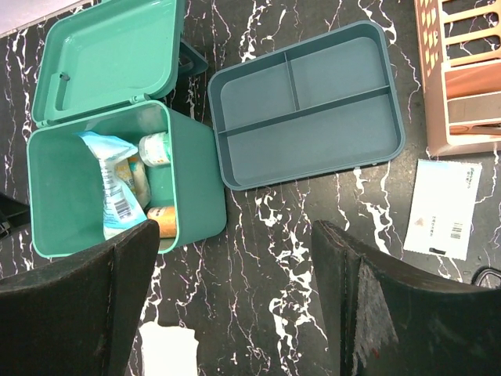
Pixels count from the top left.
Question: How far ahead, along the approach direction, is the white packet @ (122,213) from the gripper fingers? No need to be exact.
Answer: 149 millimetres.

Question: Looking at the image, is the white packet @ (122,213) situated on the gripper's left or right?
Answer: Left.

